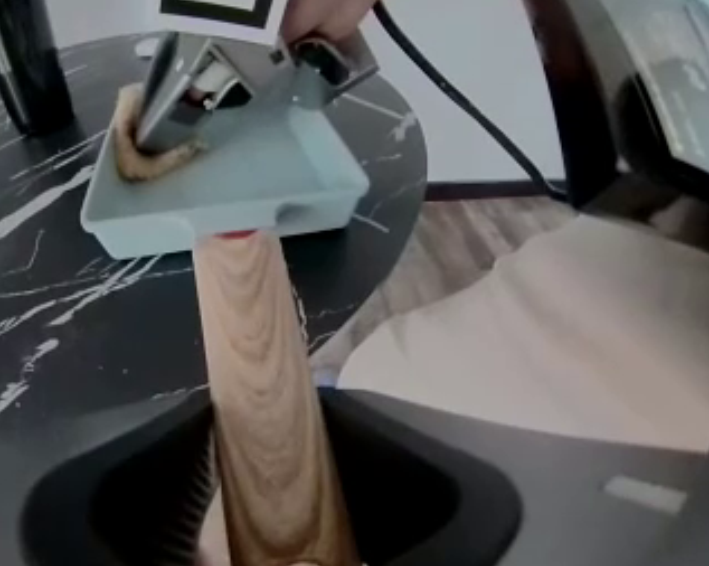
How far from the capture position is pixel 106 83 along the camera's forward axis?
0.312 metres

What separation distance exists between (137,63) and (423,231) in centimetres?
108.3

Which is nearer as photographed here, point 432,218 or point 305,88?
point 305,88

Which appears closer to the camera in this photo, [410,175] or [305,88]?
[305,88]

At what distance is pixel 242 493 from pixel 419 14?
1.159 m

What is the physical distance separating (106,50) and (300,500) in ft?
2.295

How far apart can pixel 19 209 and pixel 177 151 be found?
136mm

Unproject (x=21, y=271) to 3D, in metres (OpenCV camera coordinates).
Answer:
(-0.198, 0.002, 0.143)

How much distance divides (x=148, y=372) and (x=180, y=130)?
156 millimetres

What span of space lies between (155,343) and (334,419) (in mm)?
103

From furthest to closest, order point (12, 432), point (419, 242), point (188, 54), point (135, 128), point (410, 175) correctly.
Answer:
point (419, 242)
point (410, 175)
point (135, 128)
point (188, 54)
point (12, 432)

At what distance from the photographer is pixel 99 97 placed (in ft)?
0.939

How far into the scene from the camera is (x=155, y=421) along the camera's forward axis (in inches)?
2.72

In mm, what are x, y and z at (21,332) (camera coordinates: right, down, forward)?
(-170, 34, 124)

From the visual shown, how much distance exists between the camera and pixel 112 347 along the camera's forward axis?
13.6 cm

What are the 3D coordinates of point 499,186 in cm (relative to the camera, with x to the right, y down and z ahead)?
(65.5, -40.4, 146.2)

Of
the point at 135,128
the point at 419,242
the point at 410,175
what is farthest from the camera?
the point at 419,242

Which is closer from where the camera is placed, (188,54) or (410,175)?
(188,54)

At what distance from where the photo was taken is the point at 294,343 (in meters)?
0.101

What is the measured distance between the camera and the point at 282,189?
0.733 ft

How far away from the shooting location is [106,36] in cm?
58.2

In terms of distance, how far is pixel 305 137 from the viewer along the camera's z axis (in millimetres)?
256

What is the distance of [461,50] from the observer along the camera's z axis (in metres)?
0.963
